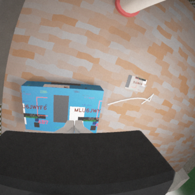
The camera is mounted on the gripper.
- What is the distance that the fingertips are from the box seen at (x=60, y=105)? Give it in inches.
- 9.6 in
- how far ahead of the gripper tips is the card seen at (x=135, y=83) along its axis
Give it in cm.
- 30.4 cm
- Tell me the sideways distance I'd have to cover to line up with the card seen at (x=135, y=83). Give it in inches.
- Right 8.5 in
